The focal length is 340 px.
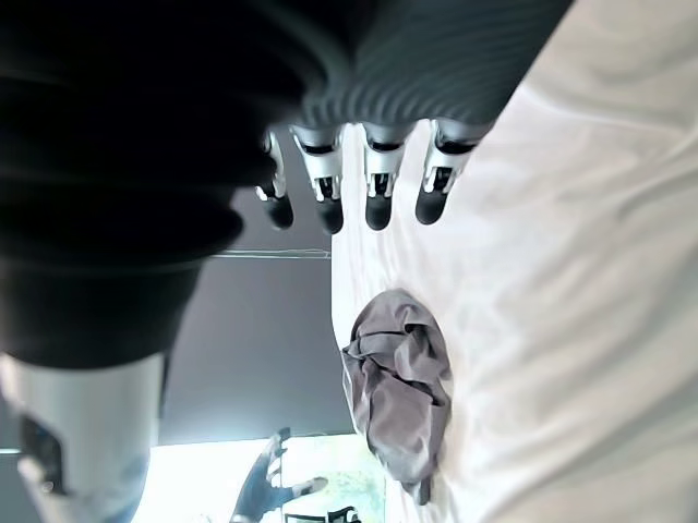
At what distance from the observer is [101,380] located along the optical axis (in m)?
0.059

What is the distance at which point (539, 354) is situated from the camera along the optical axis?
10.42 inches

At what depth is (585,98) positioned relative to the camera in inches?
8.96

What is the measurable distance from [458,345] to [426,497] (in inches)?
8.32

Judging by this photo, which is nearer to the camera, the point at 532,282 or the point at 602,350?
the point at 602,350

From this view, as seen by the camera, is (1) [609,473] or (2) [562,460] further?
(2) [562,460]

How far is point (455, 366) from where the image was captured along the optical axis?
1.202 feet

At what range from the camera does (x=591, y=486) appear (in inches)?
9.02

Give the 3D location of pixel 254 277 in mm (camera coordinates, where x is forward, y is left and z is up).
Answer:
(1331, 302, 3)

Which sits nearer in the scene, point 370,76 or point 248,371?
point 370,76

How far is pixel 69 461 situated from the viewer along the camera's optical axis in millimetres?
61

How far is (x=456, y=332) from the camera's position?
36.0 centimetres

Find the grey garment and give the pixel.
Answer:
(400, 380)

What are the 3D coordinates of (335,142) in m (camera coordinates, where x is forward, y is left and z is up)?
(0.118, -0.001, 0.046)

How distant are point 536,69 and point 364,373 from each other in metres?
0.383

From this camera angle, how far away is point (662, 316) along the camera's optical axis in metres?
0.192

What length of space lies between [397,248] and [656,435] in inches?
12.56

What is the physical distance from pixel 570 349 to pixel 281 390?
1272 mm
